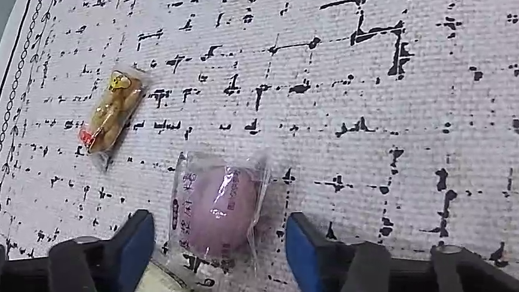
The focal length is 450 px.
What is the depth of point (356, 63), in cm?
16.0
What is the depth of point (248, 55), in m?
0.205
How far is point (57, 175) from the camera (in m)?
0.288
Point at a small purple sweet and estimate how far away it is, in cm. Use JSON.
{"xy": [224, 193], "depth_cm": 15.3}
